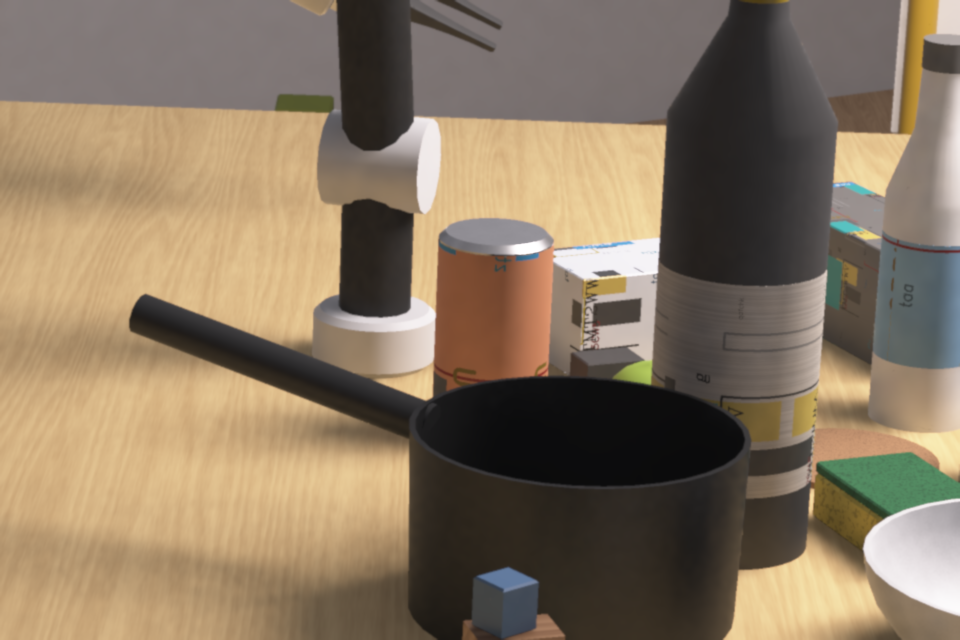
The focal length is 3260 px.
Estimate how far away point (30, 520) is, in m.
1.730
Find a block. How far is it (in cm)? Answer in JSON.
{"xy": [505, 603], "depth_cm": 142.1}
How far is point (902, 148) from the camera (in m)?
2.591
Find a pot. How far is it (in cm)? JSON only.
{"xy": [530, 528], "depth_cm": 154.6}
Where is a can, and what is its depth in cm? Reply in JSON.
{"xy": [492, 302], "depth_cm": 183.5}
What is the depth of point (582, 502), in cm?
153.7
